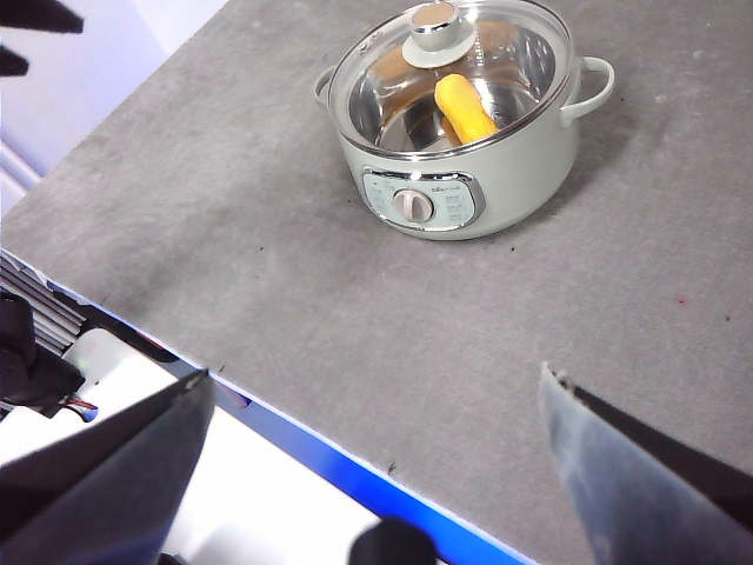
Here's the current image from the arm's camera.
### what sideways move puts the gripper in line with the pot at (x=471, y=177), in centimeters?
right by 7.5

